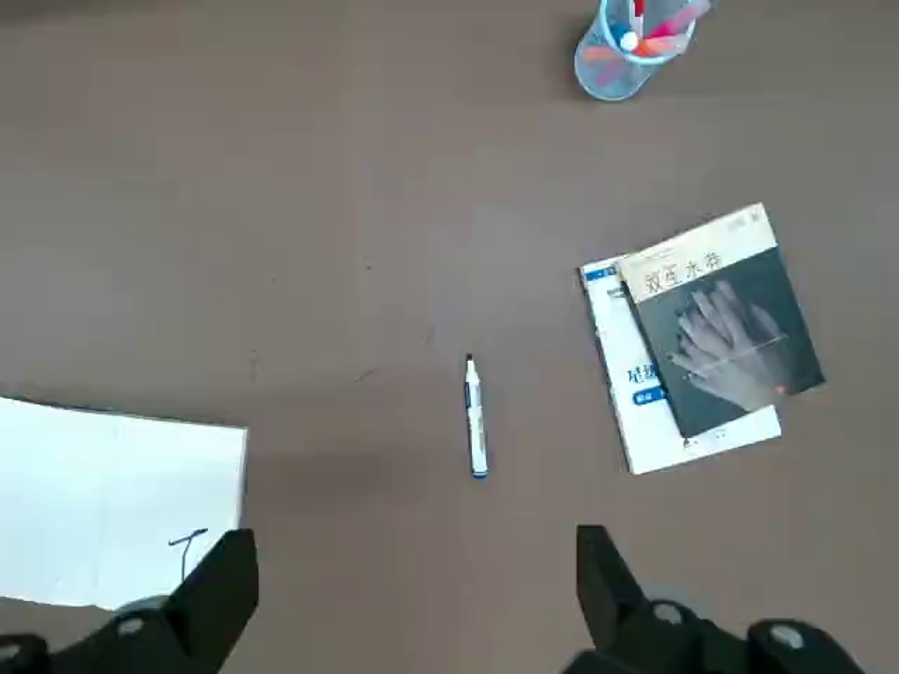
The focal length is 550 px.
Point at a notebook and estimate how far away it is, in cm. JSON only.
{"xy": [113, 507], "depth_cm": 58.3}
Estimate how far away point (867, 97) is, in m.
0.603
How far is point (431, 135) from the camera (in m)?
0.593
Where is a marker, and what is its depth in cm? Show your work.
Pixel: (475, 417)
Opposite edges: (471, 354), (479, 477)
Size in the image = sqrt((479 - 471)^2 + (477 - 354)^2) = 123 px
True size: about 13.6 cm
Depth = focal length * true size / size in the image = 550 * 13.6 / 123 = 60.8 cm
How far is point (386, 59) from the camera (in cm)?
58.9
